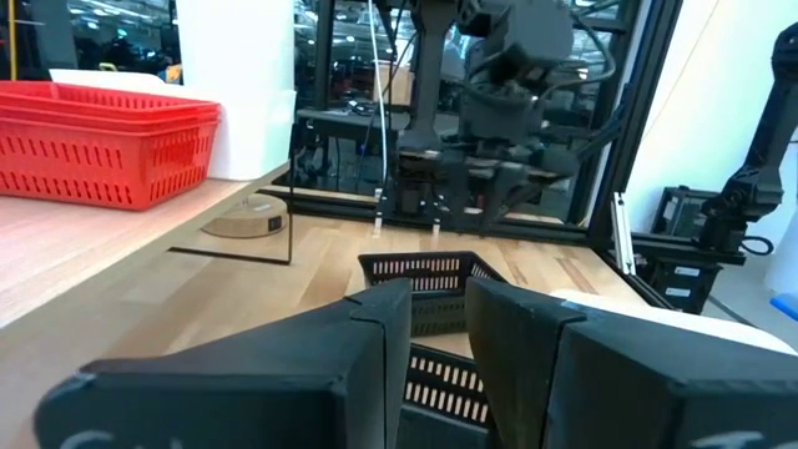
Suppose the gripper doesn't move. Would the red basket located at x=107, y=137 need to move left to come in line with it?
no
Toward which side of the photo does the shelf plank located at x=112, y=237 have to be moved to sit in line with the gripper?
right
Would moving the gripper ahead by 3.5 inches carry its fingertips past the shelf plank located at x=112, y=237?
no
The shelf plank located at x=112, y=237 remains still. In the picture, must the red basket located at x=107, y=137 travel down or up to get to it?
down
